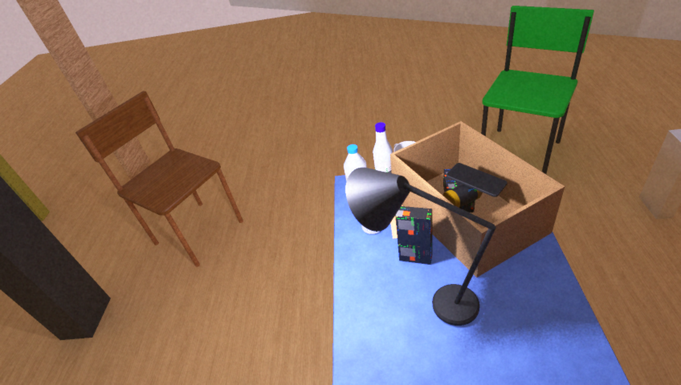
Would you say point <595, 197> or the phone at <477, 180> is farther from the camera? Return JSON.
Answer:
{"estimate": "point <595, 197>"}
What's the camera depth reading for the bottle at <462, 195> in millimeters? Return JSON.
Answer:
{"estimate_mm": 1126}
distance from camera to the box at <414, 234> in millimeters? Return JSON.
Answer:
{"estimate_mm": 1060}
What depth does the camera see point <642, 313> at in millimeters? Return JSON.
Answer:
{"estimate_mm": 1846}
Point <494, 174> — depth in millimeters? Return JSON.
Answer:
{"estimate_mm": 1245}
